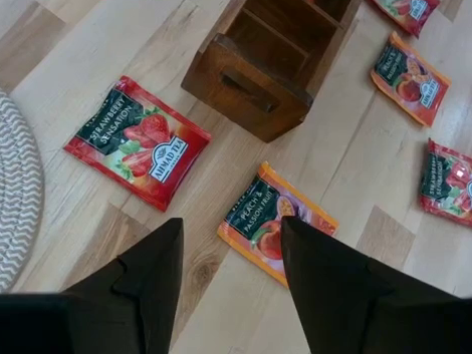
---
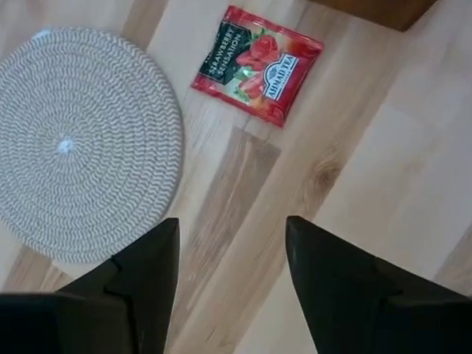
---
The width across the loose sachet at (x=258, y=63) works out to seventy millimetres.
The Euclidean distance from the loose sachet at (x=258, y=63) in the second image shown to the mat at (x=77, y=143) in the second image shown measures one hundred fifty-eight millimetres.
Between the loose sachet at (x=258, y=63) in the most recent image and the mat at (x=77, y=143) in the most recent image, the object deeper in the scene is the mat.
